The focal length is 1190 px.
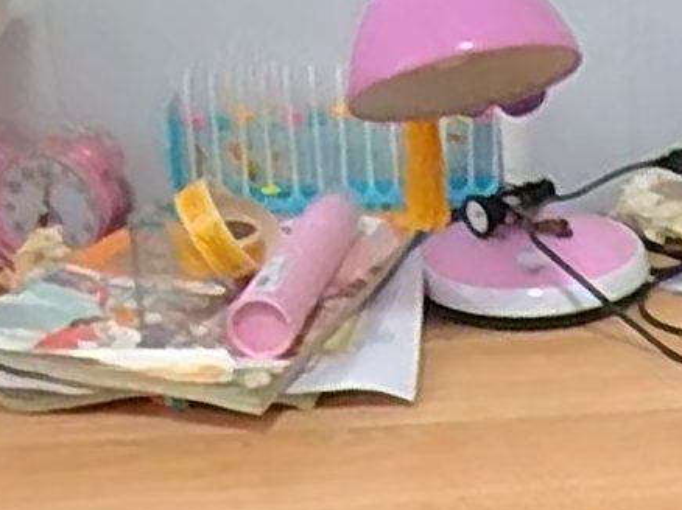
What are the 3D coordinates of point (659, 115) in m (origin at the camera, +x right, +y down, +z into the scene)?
(0.231, -0.101, 0.842)

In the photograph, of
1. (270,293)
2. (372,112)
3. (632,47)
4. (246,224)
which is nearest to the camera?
(372,112)

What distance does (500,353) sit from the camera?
2.151ft

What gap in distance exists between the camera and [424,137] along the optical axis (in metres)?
0.646

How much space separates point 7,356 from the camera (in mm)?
636

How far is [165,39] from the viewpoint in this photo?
91.5 cm

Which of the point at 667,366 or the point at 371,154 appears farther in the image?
the point at 371,154

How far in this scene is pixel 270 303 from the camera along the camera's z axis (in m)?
0.614

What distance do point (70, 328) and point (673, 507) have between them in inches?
12.97

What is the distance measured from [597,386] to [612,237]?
0.158 metres

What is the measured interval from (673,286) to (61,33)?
0.456 meters

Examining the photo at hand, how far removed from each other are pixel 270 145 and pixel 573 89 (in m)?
0.221

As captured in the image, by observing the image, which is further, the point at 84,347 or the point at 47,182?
the point at 47,182

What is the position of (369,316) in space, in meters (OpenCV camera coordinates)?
(0.017, 0.036, 0.693)

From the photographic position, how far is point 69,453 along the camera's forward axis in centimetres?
59.9

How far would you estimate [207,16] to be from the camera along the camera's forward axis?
36.28 inches

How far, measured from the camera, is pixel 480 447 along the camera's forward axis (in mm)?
562

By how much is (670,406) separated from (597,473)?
0.077 m

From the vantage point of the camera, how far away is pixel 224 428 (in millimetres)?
611

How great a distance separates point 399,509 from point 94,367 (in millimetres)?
189

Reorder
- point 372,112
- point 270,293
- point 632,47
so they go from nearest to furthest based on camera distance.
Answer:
point 372,112
point 270,293
point 632,47

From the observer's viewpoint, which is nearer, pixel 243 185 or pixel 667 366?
pixel 667 366

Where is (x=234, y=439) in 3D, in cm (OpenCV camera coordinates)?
(-5.2, 9.1, 60.1)
